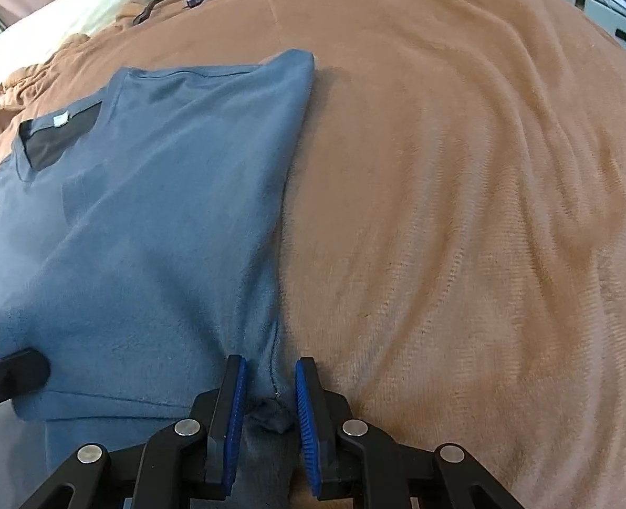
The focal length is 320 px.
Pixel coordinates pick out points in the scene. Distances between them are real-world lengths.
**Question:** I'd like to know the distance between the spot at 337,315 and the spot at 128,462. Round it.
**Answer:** 9 cm.

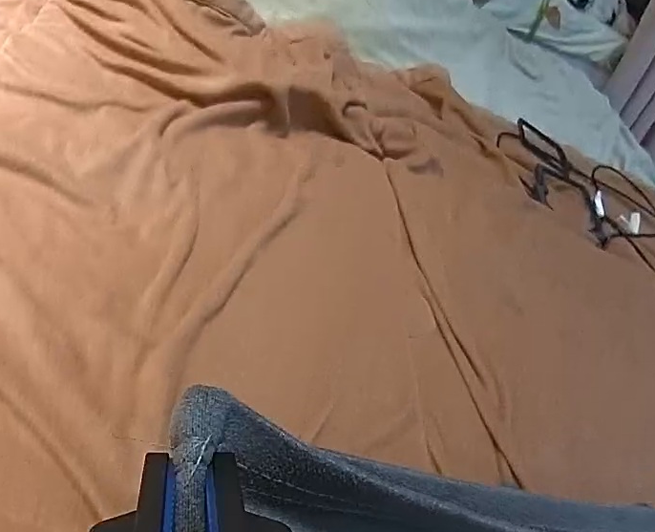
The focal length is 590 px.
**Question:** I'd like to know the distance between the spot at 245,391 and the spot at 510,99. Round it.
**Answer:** 76 cm.

